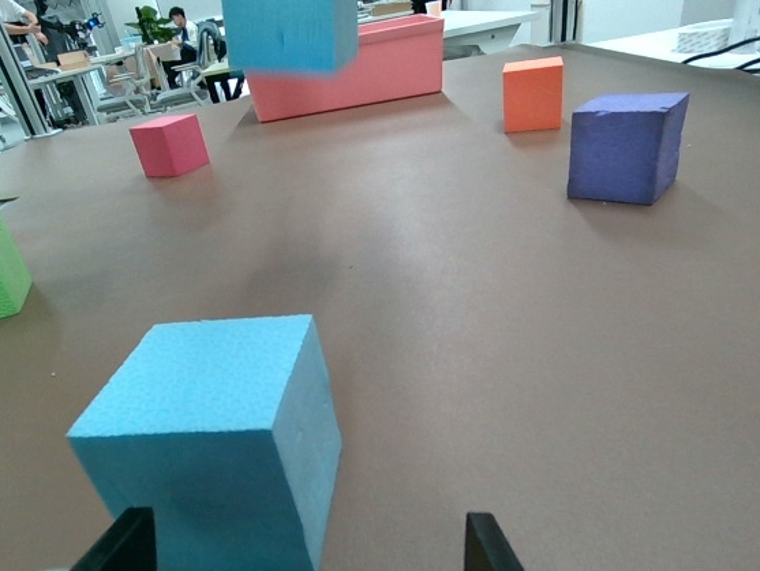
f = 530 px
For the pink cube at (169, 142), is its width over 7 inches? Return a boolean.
False
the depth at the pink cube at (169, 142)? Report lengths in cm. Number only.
62.8
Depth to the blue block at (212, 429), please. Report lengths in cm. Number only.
13.6
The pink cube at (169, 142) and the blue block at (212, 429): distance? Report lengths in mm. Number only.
580
